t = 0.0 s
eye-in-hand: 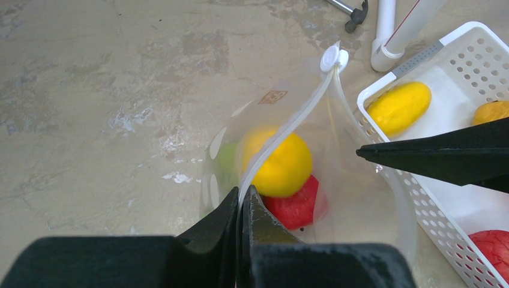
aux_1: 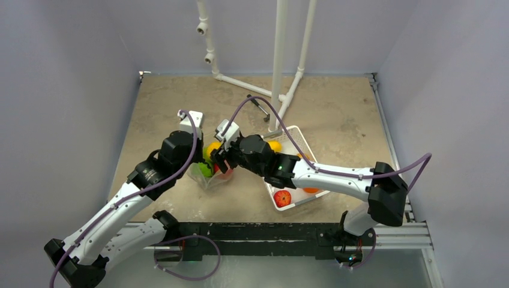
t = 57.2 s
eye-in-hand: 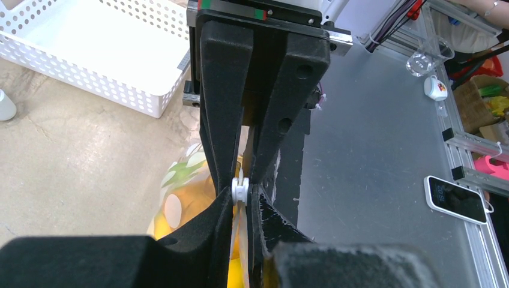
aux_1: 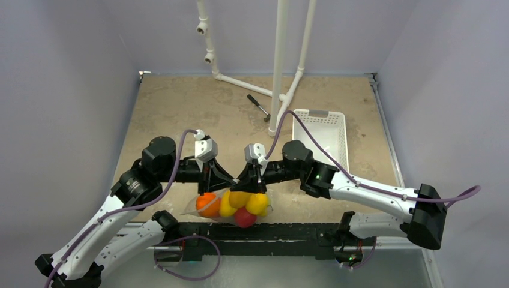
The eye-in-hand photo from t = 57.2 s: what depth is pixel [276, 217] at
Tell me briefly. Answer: The camera sees pixel [276, 217] at a depth of 9.6 cm.
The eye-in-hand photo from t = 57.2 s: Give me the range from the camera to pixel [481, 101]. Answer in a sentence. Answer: From the look of it, pixel [481, 101] is 202.7 cm from the camera.
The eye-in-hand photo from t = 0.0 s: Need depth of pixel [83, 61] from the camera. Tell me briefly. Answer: The camera is separated from pixel [83, 61] by 40.6 cm.
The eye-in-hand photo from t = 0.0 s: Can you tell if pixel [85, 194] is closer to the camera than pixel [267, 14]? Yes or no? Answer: yes
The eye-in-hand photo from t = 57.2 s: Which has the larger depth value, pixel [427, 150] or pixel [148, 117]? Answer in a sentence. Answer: Of the two, pixel [427, 150] and pixel [148, 117], the farther is pixel [427, 150].
